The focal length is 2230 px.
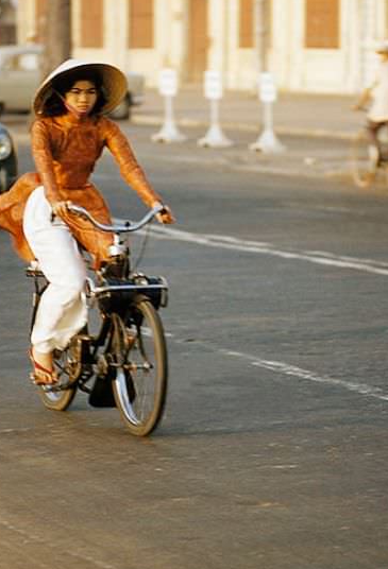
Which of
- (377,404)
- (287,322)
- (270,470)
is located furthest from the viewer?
(287,322)

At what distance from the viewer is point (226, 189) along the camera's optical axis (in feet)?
83.3

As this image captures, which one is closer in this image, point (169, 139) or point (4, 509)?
point (4, 509)

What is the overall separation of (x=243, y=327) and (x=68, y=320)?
10.8 feet

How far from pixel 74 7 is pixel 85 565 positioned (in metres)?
63.2

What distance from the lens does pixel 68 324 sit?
9979 mm

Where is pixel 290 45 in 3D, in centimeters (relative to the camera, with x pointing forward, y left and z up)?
(5723, -249, 617)

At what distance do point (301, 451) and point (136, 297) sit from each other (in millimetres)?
991

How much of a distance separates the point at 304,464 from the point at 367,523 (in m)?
1.18

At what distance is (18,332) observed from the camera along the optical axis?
1300cm

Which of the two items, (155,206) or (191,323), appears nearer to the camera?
(155,206)

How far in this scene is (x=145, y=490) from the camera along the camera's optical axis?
27.6 ft

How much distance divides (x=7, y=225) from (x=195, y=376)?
1509mm

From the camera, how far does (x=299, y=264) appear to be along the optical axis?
1683 centimetres

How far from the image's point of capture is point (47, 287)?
398 inches

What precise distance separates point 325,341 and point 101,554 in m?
5.33

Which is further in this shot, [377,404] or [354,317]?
[354,317]

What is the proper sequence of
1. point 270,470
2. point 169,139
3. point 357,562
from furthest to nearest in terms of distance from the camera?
1. point 169,139
2. point 270,470
3. point 357,562

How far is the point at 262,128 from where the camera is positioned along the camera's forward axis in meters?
39.1

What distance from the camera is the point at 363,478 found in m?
8.65

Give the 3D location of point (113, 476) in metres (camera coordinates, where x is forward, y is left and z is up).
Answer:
(8.73, 0.32, -0.75)

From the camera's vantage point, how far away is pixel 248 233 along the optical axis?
19.6 metres

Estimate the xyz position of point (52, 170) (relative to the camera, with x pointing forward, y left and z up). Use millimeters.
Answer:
(9884, 628, 507)
